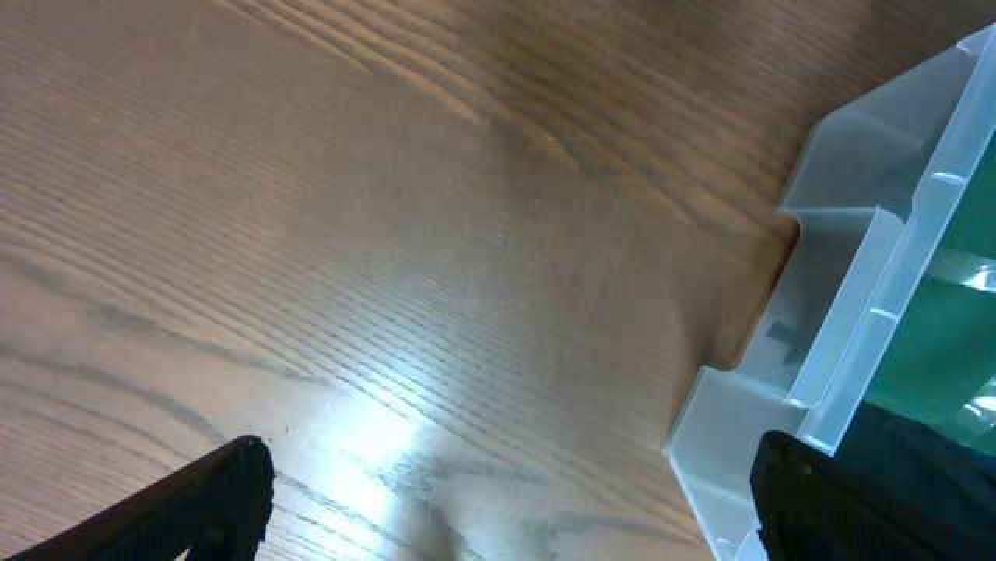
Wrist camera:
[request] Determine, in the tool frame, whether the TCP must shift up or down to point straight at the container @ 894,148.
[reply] To aim directly at the container @ 894,148, the end effector must shift, in its own frame, up.
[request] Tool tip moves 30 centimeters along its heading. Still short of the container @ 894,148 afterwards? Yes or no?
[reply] no
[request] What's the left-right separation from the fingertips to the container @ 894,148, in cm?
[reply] In the left-right direction, the container @ 894,148 is displaced from the claw by 18.4 centimeters right.
